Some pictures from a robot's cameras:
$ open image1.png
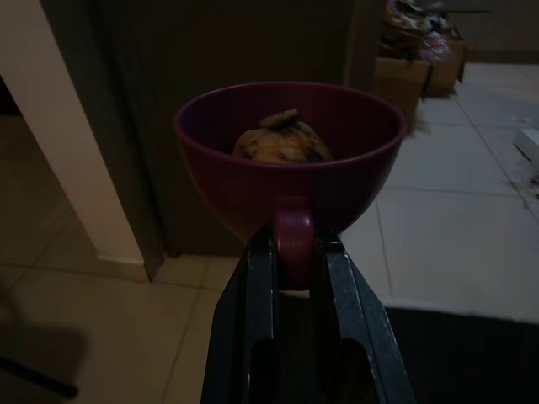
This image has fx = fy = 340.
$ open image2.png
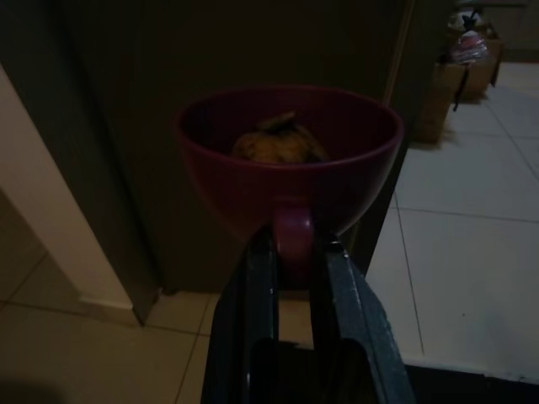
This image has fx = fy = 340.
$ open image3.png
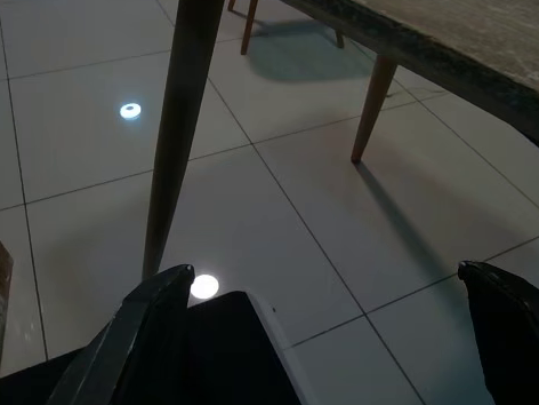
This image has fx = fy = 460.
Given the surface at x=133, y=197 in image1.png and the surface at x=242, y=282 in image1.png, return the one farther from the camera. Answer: surface at x=133, y=197 in image1.png
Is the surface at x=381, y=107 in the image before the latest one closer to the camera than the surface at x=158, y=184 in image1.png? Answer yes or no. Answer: yes
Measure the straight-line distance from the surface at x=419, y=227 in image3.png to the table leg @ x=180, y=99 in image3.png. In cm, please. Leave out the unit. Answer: 71.3
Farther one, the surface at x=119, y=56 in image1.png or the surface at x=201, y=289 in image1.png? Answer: surface at x=201, y=289 in image1.png
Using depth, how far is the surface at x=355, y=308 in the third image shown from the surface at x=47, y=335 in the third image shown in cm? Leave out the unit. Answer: 57.4
